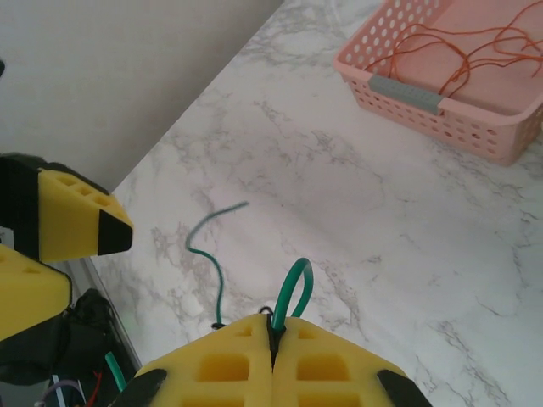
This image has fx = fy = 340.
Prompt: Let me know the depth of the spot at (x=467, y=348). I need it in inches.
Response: Its depth is about 11 inches.

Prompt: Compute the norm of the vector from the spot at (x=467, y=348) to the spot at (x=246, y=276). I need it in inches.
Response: About 9 inches.

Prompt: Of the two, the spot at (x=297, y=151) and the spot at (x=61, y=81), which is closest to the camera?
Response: Should be the spot at (x=297, y=151).

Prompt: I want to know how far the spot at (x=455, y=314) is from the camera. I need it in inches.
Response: Approximately 11 inches.

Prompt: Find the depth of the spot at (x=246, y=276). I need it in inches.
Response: The depth is 16 inches.

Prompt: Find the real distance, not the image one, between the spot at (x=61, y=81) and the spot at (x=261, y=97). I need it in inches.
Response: That's roughly 13 inches.

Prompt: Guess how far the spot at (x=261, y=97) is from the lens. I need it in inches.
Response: It's 21 inches away.

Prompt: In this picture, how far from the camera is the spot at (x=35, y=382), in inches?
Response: Around 14 inches.

